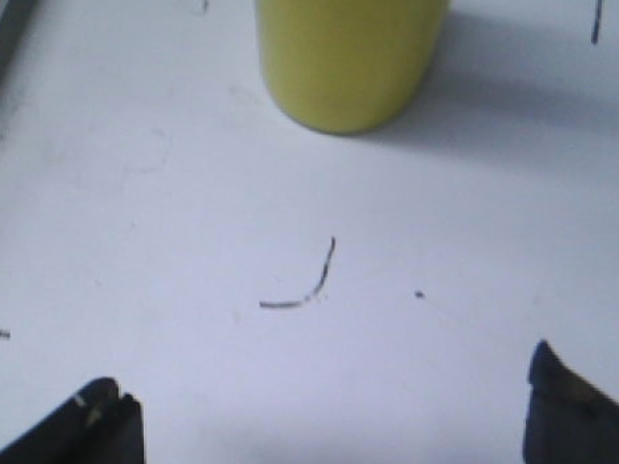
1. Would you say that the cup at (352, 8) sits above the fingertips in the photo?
yes
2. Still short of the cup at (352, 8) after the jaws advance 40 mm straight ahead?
yes
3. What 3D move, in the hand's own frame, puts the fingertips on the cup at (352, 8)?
6 mm right, 67 mm up, 92 mm forward
